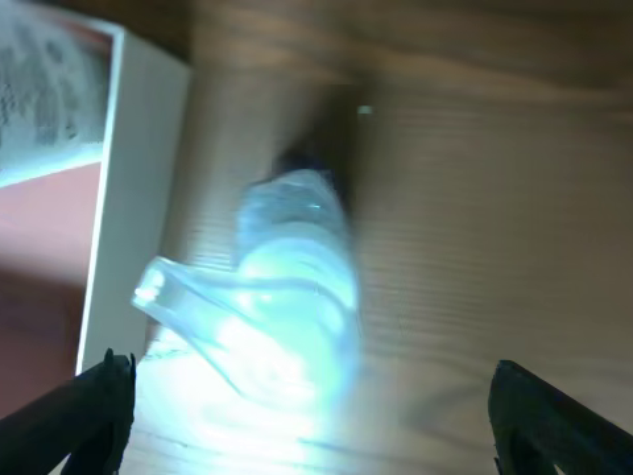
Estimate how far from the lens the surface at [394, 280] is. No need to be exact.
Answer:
around 27 centimeters
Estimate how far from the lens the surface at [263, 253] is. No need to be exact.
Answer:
around 15 centimeters
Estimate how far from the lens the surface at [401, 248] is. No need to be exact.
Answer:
around 27 centimeters
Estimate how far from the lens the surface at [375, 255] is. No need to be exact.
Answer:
around 27 centimeters
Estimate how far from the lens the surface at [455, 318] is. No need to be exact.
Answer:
around 28 centimeters
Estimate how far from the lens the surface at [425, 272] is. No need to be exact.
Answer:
around 27 centimeters
